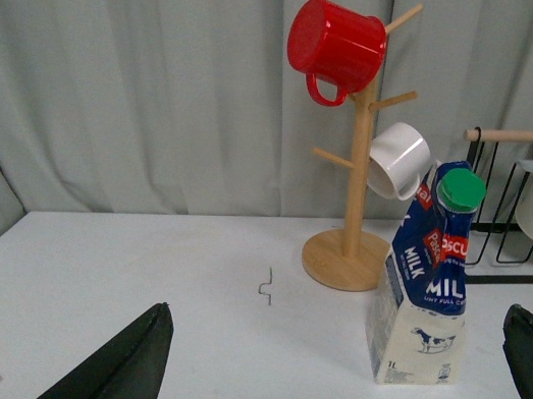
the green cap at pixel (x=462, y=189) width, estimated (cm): 3.1
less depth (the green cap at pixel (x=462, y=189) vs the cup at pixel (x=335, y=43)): green cap
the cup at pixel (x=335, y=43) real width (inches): 3.6
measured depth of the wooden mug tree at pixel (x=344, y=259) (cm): 52.5
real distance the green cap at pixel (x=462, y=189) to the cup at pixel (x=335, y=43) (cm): 16.9
